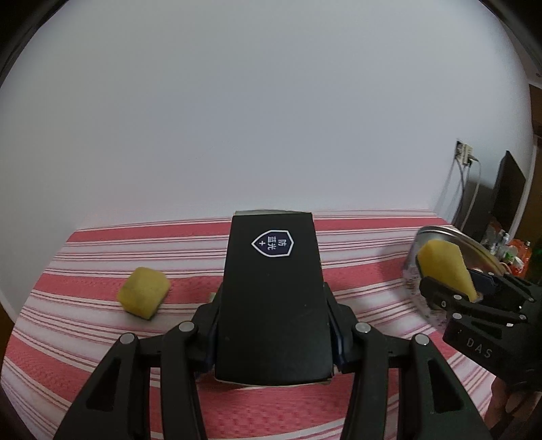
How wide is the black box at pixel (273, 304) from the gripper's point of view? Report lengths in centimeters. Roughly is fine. It measures about 4 cm.
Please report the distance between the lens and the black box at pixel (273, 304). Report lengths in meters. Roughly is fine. 0.08 m, roughly.
